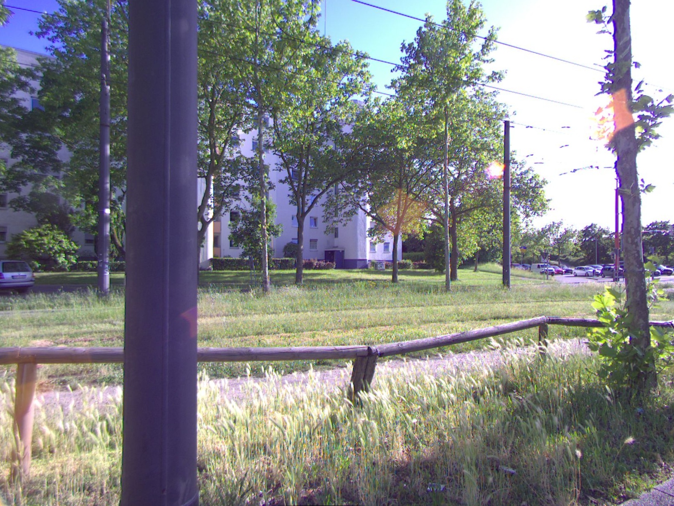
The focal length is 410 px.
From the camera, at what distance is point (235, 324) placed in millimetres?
8260

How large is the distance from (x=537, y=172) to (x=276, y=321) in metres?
30.5

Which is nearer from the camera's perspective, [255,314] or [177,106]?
[177,106]

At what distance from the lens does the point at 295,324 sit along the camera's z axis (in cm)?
840

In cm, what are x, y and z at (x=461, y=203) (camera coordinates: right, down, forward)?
(1076, -411, 3608)

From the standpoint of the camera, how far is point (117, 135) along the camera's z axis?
70.4 inches

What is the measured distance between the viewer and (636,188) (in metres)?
4.38

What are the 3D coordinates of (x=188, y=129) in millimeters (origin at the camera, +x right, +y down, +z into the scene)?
(-756, -602, 2088)

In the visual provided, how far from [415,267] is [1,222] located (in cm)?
4021

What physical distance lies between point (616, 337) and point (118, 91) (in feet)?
16.5

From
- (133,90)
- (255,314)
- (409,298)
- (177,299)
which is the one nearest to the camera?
(133,90)

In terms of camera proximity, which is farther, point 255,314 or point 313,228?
point 313,228

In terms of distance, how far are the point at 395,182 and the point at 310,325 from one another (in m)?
28.3

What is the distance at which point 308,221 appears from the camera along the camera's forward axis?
56.5 metres

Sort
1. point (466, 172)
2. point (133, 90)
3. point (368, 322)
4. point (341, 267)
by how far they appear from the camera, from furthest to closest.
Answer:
point (341, 267)
point (466, 172)
point (368, 322)
point (133, 90)

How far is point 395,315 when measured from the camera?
32.4 ft

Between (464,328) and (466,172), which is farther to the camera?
(466,172)

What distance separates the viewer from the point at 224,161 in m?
23.2

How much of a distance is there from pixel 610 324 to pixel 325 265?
43.8 meters

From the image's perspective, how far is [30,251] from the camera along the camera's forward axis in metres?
31.7

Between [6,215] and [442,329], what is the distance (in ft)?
132

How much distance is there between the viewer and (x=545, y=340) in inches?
301

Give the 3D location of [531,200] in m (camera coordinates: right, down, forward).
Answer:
(14.66, -3.79, 31.81)
